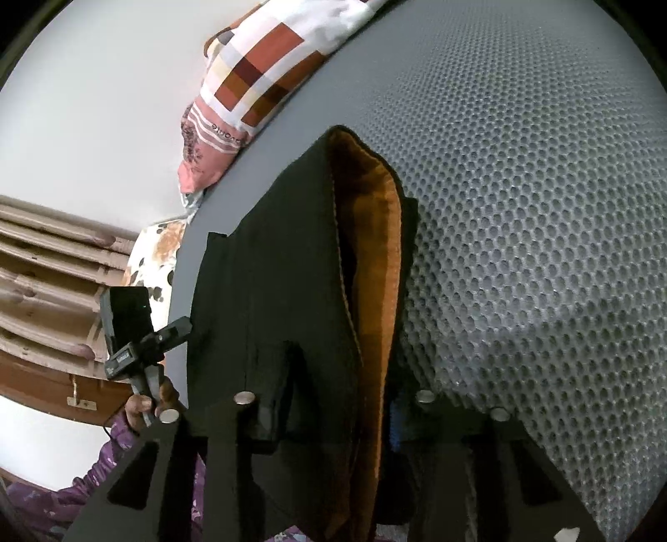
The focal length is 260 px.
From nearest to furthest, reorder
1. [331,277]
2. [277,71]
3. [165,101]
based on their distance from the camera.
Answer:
1. [331,277]
2. [277,71]
3. [165,101]

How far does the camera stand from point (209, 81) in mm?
293

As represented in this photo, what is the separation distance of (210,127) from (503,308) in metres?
0.49

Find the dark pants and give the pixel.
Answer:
(284, 300)

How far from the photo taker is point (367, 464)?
85mm

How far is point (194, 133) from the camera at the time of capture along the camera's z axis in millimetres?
400

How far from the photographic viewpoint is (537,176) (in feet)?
0.25

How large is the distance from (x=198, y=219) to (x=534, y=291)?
0.69 m

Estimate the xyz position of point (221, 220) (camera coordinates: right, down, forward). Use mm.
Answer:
(-189, -108, 405)

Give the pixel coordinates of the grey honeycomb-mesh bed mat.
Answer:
(542, 209)

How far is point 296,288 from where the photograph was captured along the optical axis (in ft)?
0.41

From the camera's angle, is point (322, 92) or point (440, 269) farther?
point (322, 92)

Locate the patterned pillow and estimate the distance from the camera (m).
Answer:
[259,84], 0.282 m

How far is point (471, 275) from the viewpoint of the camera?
9.7 cm

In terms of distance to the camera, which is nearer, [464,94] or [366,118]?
[464,94]

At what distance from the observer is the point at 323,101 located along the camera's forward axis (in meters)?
0.24

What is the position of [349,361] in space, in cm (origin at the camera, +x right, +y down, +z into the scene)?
(0.7, 3.0, 9.4)

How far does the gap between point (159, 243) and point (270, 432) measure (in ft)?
3.29

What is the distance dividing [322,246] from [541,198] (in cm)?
10.0

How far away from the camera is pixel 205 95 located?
1.022 ft
